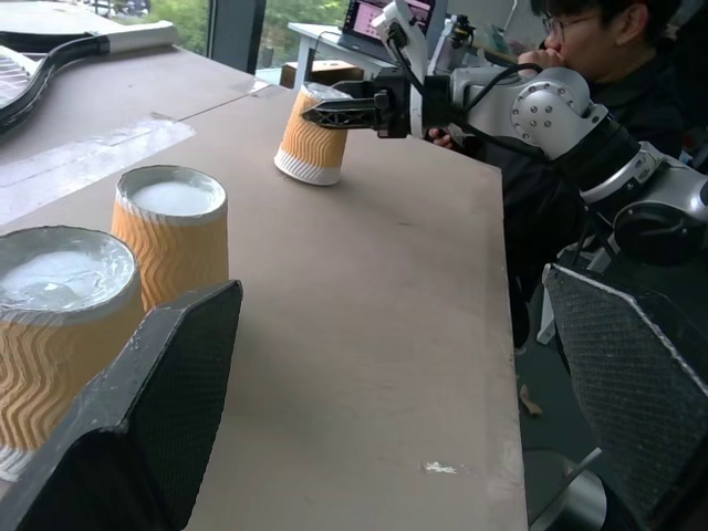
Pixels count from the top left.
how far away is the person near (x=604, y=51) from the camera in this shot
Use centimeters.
75.7 cm.

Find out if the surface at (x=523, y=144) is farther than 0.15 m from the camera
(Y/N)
Y.

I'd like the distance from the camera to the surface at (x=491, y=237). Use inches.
18.3 in.

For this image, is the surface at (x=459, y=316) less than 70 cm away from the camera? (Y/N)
Y.

